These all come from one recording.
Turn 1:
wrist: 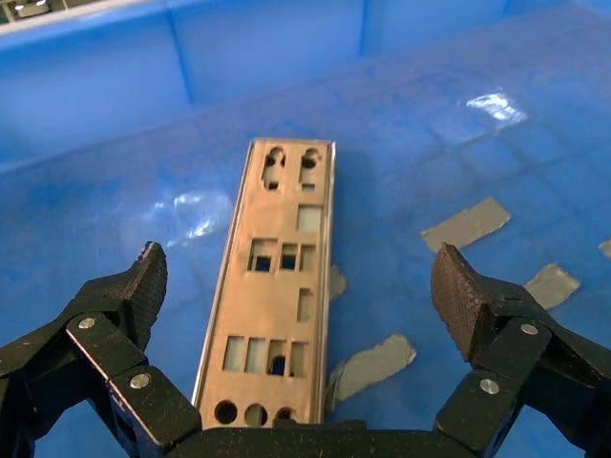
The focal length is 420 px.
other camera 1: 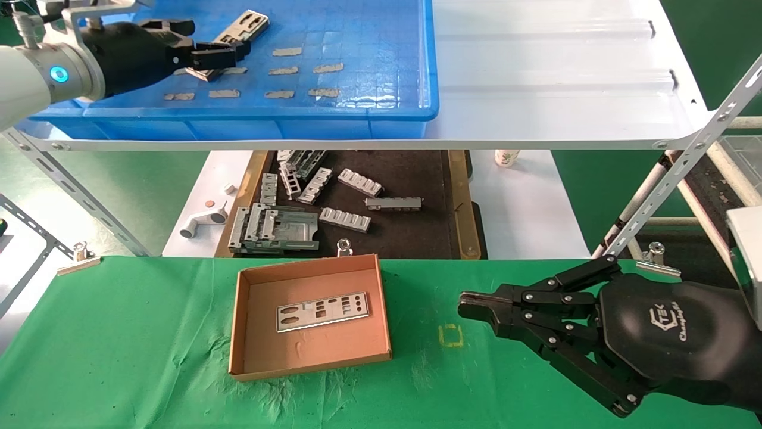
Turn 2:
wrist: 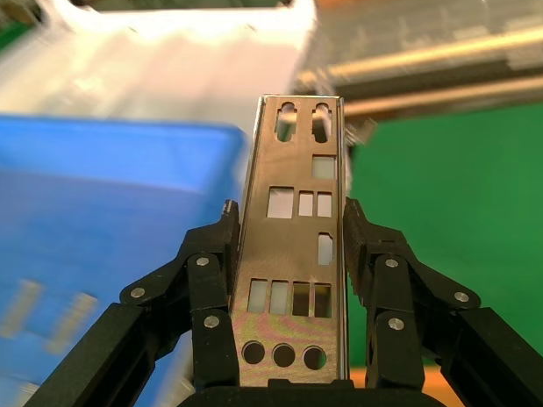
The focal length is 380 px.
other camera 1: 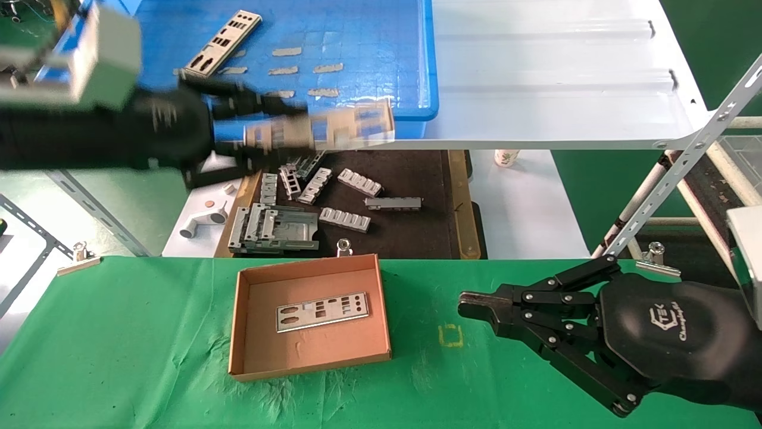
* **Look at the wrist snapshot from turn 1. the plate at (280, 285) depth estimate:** 7.6 inches
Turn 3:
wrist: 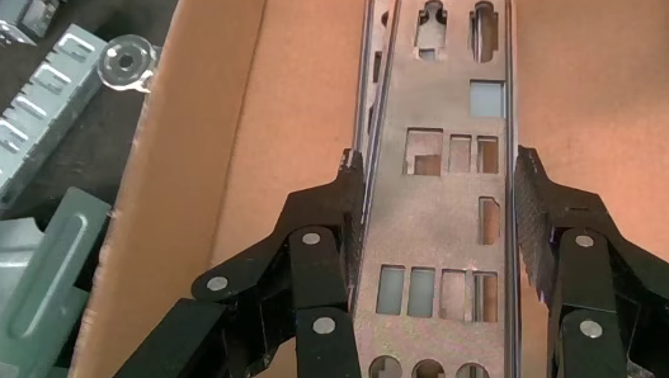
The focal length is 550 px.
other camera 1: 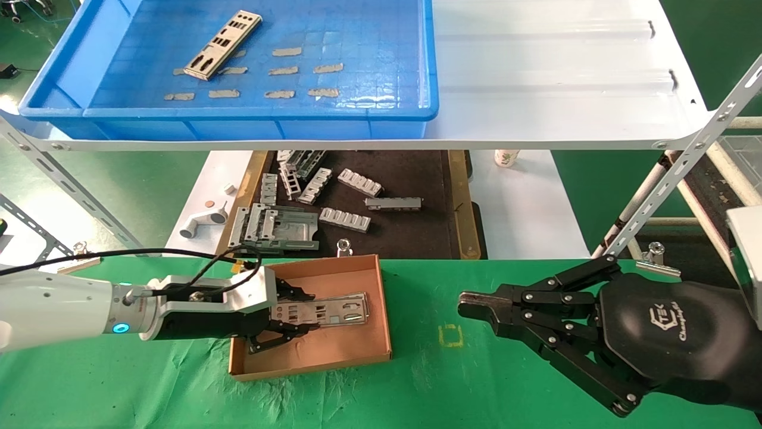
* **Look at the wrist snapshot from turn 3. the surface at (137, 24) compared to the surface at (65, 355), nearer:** the surface at (65, 355)
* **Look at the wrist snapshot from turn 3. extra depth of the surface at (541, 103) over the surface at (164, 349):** 5.2 inches
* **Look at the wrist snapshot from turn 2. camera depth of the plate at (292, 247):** 6.3 inches
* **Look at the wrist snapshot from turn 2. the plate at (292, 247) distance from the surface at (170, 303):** 2.4 inches
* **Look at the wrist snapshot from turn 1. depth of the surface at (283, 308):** 7.3 inches
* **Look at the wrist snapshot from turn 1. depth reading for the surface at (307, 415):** 6.2 inches
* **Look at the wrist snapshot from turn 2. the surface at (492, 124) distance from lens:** 28.0 inches
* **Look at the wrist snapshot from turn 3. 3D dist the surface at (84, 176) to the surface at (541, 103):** 10.5 inches
